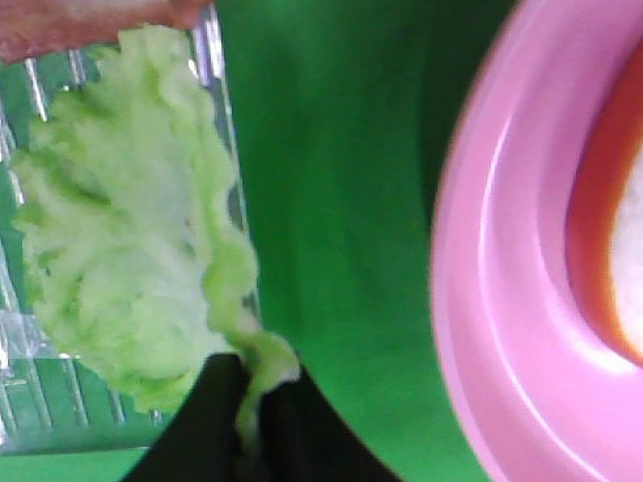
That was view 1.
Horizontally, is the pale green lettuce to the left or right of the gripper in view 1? Left
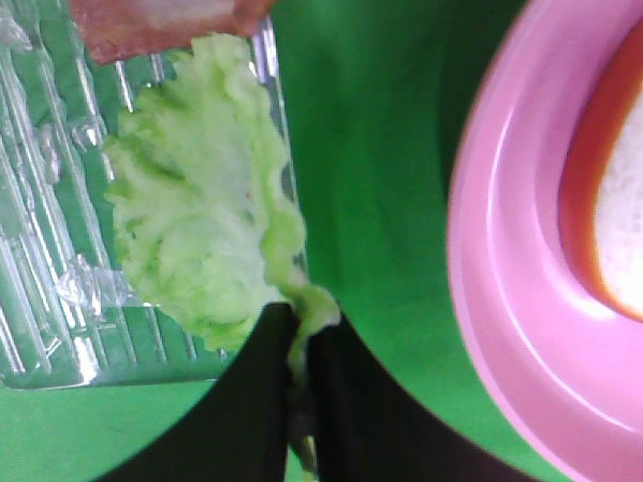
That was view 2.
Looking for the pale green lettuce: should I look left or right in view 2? Left
